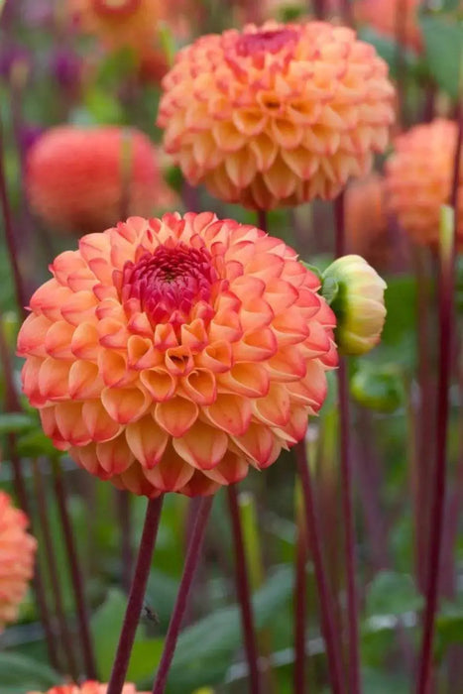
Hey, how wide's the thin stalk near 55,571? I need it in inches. 0.2 inches
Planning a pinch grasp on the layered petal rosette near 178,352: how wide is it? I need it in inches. 3.4 inches
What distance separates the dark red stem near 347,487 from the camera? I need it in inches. 24.5 inches
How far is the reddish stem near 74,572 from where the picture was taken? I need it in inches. 28.3 inches
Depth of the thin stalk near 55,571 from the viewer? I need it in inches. 30.2 inches
